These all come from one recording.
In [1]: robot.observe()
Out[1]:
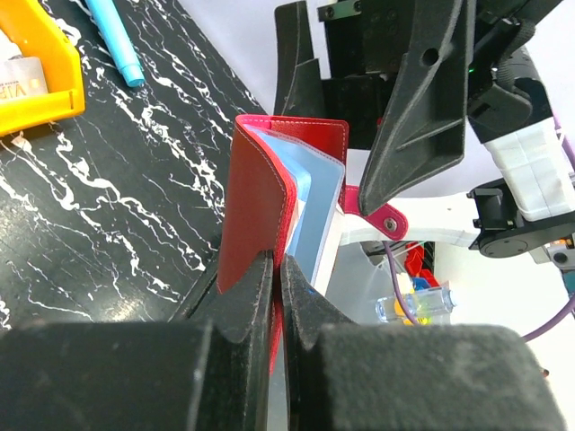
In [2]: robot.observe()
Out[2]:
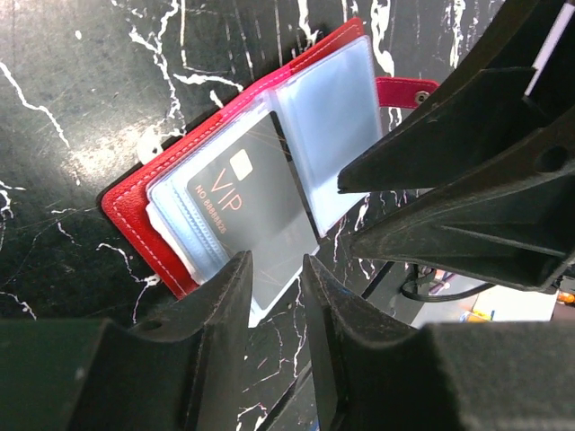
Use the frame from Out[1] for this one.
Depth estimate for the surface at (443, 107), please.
Around 0.191 m
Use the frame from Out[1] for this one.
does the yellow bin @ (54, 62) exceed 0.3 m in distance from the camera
Yes
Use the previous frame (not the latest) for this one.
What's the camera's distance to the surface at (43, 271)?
Around 0.350 m
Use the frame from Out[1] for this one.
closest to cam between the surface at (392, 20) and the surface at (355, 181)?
The surface at (392, 20)
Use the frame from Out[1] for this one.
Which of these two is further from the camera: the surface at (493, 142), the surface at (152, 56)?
The surface at (152, 56)
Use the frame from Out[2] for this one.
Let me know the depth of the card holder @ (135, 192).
Around 0.124 m
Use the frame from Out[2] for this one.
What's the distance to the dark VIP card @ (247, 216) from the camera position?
Around 0.157 m
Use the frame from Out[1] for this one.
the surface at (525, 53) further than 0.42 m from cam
No
